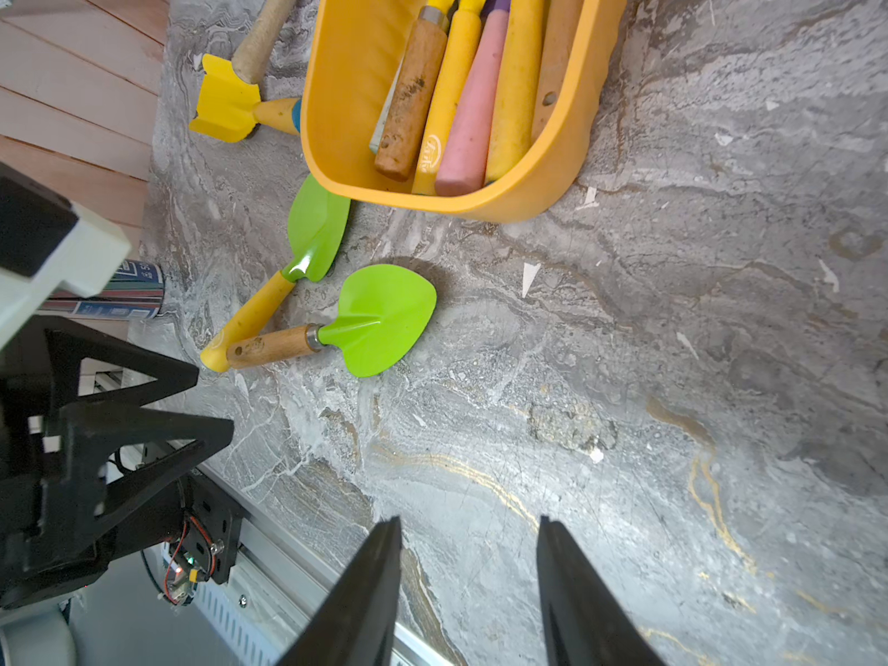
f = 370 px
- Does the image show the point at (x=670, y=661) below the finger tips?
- Yes.
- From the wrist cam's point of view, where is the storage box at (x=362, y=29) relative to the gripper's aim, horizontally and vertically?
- 69 millimeters left and 139 millimeters up should do it.
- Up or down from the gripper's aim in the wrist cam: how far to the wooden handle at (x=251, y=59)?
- Jog 136 millimeters up.
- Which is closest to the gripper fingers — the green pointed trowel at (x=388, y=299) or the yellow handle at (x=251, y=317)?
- The green pointed trowel, it's closer.
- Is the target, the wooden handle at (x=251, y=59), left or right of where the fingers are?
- Left, as far as I can tell.
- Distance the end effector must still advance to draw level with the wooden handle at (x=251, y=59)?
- Around 298 millimeters to go.
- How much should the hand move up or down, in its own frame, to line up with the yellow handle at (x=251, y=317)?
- For the arm to point straight at the yellow handle at (x=251, y=317), its up/down shift in the gripper frame is 44 millimeters down.
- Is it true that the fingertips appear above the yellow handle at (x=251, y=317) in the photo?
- No.
